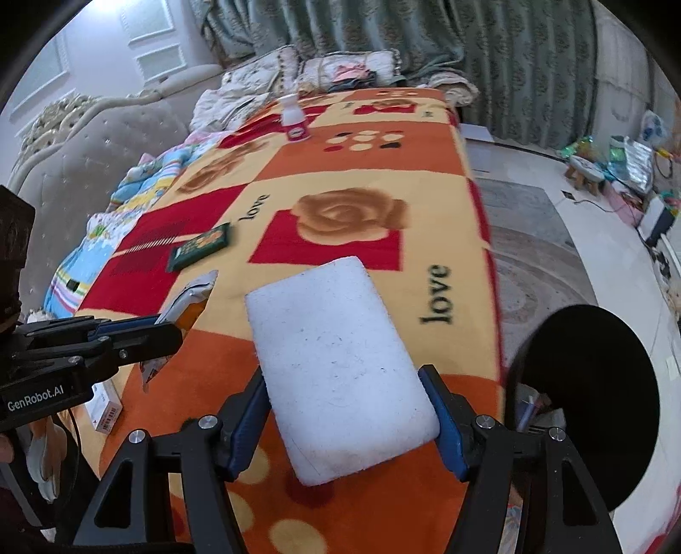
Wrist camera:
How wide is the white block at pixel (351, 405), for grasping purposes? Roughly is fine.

approximately 0.05 m

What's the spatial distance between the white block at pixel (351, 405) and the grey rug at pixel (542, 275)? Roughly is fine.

approximately 0.97 m

